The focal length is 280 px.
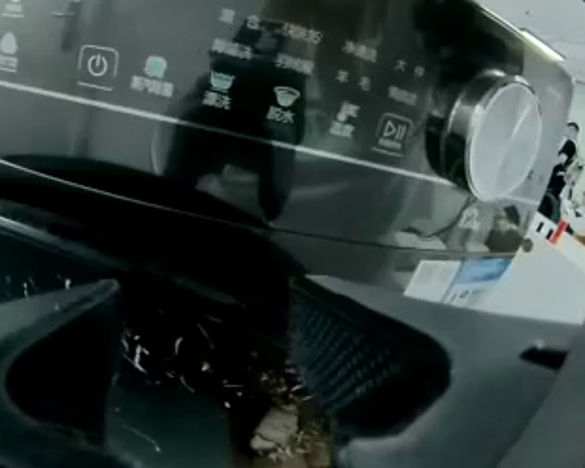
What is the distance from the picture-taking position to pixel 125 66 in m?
0.088

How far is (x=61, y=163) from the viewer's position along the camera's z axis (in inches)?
4.09

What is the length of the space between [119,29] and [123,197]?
78 millimetres

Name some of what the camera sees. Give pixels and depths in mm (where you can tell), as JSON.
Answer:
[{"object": "control panel", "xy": [227, 76], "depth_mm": 100}, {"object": "dial", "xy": [493, 136]}]

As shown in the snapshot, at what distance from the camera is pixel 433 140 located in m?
0.138

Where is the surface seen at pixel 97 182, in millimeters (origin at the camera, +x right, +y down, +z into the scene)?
(-91, -20, 113)

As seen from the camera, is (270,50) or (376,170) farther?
(376,170)

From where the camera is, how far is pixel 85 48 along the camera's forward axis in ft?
0.259

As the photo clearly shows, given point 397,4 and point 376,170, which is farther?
point 376,170

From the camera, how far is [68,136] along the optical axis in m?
0.098

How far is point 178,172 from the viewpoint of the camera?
4.63 inches

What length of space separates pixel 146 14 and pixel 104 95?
0.040 metres

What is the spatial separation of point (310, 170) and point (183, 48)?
0.077 meters

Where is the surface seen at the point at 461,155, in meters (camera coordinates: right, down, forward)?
(0.084, -0.033, 0.134)

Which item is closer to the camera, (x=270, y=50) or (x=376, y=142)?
(x=270, y=50)

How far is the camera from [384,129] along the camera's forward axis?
0.128 meters

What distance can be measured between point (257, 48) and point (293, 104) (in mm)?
28

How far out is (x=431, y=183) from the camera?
0.152 m
